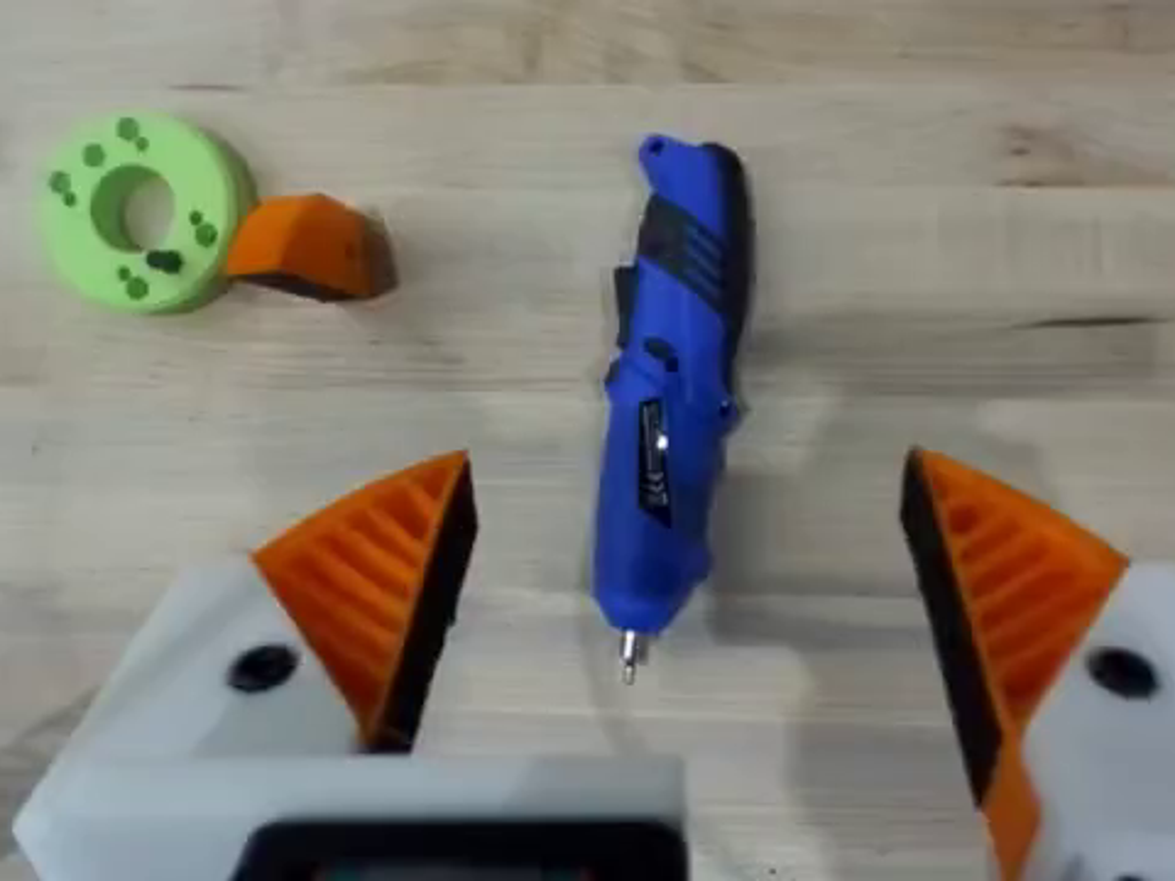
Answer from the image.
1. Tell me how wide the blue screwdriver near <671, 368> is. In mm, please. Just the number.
53
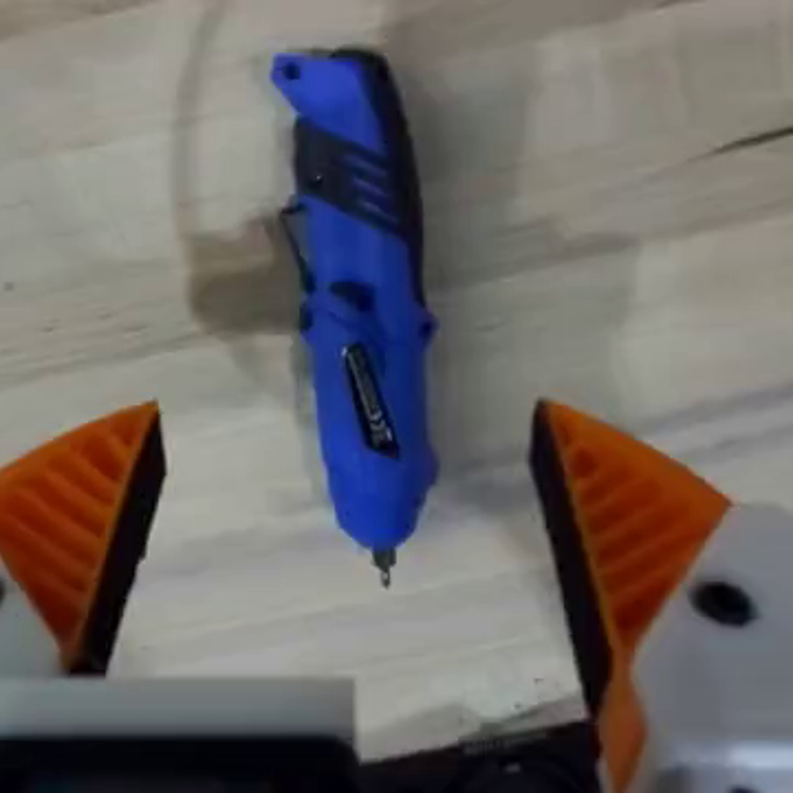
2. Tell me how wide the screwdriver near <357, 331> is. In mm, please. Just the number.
50
